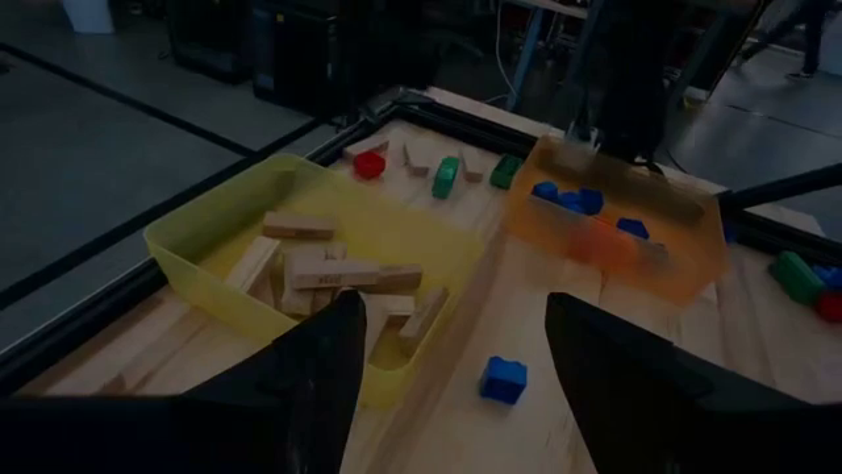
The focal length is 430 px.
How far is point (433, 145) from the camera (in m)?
0.696
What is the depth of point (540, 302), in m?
0.463
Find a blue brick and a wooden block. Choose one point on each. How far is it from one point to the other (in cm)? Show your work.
Blue brick: at (504, 375), depth ≈ 34.7 cm
Wooden block: at (284, 224), depth ≈ 46.3 cm
Difference in the image plane ≈ 25.2 cm
Depth difference = 46.3 − 34.7 = 11.6 cm
Total distance = √(difference in the image plane² + depth difference²) = √(25.2² + 11.6²) = 27.7 cm
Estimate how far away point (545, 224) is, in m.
0.518
